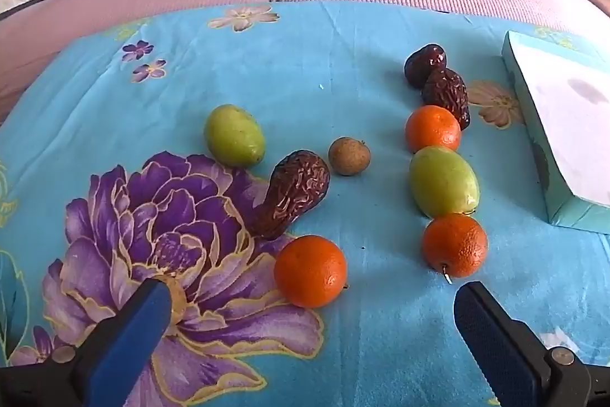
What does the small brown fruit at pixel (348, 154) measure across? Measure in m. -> 0.026 meters.
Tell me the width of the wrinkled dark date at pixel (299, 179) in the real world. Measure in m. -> 0.026 meters.
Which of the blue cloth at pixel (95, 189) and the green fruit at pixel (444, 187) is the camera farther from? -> The blue cloth.
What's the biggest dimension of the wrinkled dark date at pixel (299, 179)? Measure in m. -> 0.056 meters.
